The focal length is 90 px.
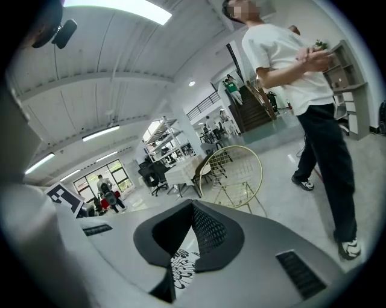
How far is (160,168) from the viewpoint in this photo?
84.32 inches

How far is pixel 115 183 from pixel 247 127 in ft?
25.228

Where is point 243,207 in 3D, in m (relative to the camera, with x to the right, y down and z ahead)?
(0.568, 0.611, 0.874)

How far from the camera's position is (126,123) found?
8.741 feet

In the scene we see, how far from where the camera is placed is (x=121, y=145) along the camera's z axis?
12.610 feet

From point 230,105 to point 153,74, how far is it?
2.926m

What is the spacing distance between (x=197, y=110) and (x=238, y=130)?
17.566 ft

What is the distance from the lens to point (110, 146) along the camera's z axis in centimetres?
347.6

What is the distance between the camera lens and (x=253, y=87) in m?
3.368

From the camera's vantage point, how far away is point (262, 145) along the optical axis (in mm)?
1744

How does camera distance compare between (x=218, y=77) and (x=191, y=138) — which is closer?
(x=191, y=138)

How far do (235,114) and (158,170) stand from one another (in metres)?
3.452

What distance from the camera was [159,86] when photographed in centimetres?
217.8

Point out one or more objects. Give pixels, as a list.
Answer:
- gold wire chair (234,170)

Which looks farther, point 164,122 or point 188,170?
point 164,122

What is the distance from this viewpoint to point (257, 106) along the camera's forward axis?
348.3cm

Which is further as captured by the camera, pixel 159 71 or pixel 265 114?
pixel 265 114

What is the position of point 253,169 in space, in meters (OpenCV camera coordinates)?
(1.055, 0.278, 1.437)
